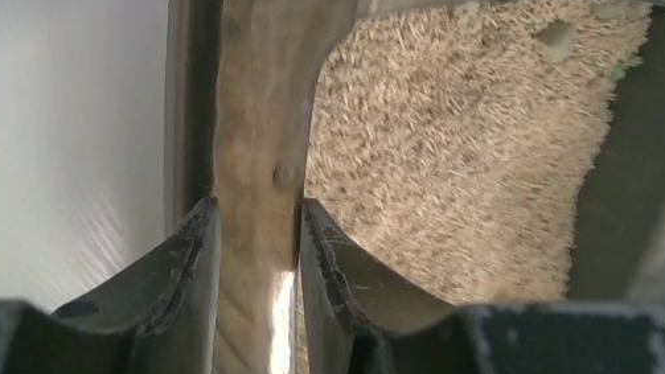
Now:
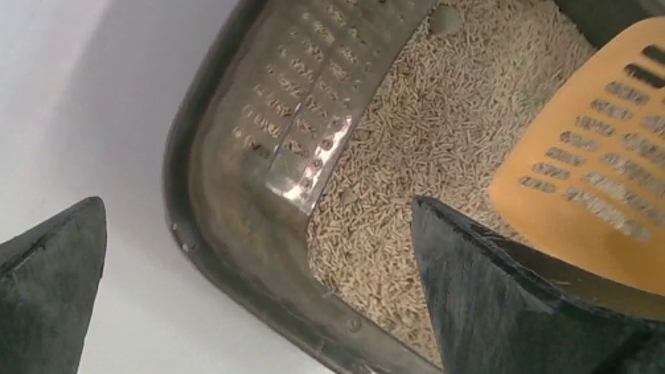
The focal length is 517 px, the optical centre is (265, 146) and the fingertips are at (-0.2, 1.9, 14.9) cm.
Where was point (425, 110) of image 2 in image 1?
[457, 89]
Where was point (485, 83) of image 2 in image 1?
[513, 128]
